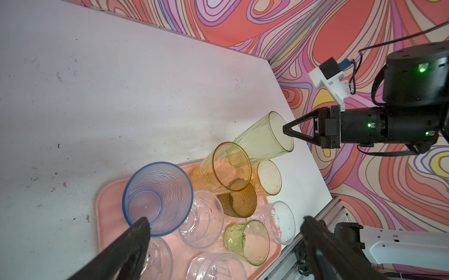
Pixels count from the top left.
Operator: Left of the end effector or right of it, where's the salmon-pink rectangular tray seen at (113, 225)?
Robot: Left
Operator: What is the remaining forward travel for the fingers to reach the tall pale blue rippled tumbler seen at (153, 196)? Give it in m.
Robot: 0.171 m
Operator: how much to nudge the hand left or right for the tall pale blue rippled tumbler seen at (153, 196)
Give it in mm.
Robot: Left 142 mm
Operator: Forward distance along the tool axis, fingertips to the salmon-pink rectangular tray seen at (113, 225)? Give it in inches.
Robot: 4.6 in
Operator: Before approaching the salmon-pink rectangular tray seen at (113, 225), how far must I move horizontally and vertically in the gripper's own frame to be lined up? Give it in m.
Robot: Left 0.189 m / down 0.157 m
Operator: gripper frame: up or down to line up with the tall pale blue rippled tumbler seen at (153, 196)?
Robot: Down
